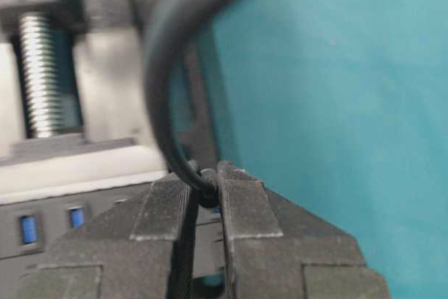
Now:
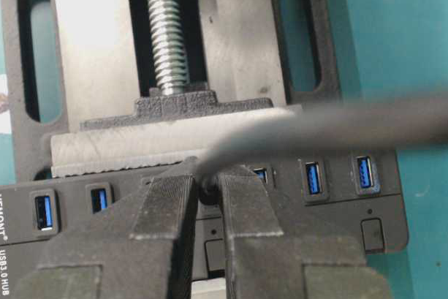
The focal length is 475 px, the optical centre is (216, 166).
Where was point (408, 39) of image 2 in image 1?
[273, 82]
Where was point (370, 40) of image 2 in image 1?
[240, 83]
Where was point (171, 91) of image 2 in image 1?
[47, 134]
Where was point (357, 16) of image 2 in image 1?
[227, 63]
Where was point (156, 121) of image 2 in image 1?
[33, 161]
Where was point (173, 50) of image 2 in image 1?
[49, 98]
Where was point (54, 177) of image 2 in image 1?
out of view
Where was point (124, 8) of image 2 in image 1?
[9, 64]
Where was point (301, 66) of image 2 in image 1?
[180, 109]
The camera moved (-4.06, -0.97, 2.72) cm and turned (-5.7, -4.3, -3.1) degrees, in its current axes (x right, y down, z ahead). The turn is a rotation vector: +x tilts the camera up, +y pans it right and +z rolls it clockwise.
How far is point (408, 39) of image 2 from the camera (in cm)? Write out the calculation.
Same point in image 1: (273, 82)
Lens distortion: small
With the camera's turn undone = (273, 82) rotated by (5.7, 4.3, 3.1) degrees = (317, 35)
Parallax in x = 317 − 408 = -91 px
Pixels from centre = 317 − 216 = 101 px
Depth = (focal length × move right − pixels from centre × move ahead) / parallax = (475 × (-4.06) − 101 × 2.72) / (-91) = (-1928.5 − 274.72) / (-91) = -2203.22 / (-91) = 24.2 cm
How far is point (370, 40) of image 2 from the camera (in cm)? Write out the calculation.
Same point in image 1: (240, 83)
Lens distortion: small
With the camera's turn undone = (240, 83) rotated by (5.7, 4.3, 3.1) degrees = (283, 35)
Parallax in x = 283 − 370 = -87 px
Pixels from centre = 283 − 216 = 67 px
Depth = (focal length × move right − pixels from centre × move ahead) / parallax = (475 × (-4.06) − 67 × 2.72) / (-87) = (-1928.5 − 182.24) / (-87) = -2110.74 / (-87) = 24.3 cm
